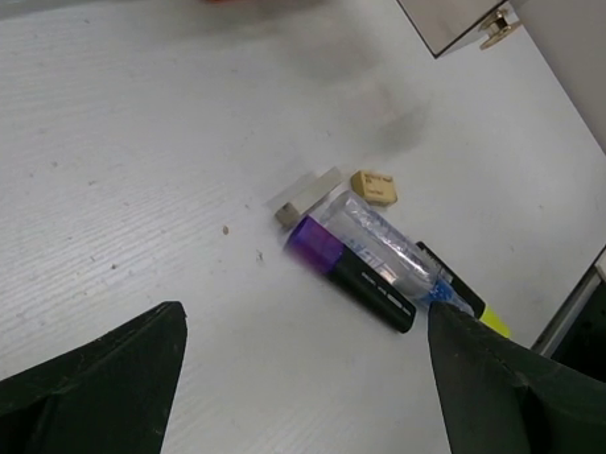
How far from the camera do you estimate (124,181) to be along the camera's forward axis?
29.4 centimetres

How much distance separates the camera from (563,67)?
0.682 meters

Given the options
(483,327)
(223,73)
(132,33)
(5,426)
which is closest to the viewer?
(5,426)

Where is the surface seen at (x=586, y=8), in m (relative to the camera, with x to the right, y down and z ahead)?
(0.356, -0.274, 0.643)

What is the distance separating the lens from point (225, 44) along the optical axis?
0.378 m

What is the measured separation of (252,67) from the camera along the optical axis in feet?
1.260

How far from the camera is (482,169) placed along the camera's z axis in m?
0.497

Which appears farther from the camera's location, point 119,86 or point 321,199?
point 321,199

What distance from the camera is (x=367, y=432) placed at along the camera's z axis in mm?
312

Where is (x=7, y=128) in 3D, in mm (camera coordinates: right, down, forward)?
(-151, -50, 272)

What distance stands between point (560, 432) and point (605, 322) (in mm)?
467

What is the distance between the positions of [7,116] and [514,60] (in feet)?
1.853

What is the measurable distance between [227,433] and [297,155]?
0.195m

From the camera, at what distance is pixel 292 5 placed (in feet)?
1.432

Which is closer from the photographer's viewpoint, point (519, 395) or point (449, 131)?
point (519, 395)

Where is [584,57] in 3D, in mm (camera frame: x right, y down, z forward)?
(364, -220, 663)

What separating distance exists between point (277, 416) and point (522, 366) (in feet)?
0.720

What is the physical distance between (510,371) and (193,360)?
0.214 meters

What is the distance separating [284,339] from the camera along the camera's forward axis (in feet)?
1.009

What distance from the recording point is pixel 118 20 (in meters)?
0.336

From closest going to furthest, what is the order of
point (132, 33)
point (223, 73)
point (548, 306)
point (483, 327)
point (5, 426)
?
point (5, 426)
point (483, 327)
point (132, 33)
point (223, 73)
point (548, 306)

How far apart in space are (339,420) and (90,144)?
0.215 m

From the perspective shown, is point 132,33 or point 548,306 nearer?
point 132,33
